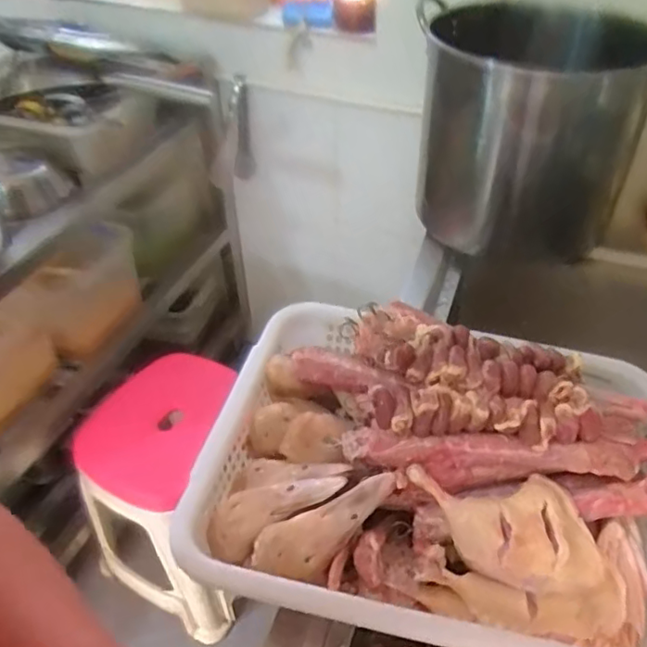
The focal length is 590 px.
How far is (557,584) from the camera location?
0.468 metres

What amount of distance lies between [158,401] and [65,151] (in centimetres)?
50.9

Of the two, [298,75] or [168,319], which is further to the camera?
[168,319]

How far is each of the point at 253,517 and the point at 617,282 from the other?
2.267 feet

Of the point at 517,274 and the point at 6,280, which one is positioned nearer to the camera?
the point at 6,280

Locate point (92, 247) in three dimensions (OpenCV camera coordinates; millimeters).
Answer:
(-470, -155, 1232)

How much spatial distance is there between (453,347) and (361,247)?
1.041 m

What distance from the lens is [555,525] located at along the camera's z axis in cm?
48.2

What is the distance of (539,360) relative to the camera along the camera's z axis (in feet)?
1.894

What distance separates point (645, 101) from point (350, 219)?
2.636ft

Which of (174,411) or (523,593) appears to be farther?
(174,411)

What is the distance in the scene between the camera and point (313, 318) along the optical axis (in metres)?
0.685

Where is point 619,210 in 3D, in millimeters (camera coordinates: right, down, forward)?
(529, -201, 1044)

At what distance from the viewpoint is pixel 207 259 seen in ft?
4.757

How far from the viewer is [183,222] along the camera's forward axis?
137.5 cm

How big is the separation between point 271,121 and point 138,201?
0.335 metres

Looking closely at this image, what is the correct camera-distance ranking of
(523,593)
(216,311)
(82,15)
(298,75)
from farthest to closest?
(216,311), (82,15), (298,75), (523,593)

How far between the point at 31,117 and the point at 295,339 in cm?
72.5

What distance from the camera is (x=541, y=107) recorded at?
80.0 centimetres

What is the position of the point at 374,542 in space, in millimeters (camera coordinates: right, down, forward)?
(44, 186, 496)

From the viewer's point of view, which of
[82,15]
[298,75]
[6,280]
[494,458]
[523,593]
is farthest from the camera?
[82,15]

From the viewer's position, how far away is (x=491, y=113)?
2.794ft

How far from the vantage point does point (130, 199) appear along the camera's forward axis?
1287 mm
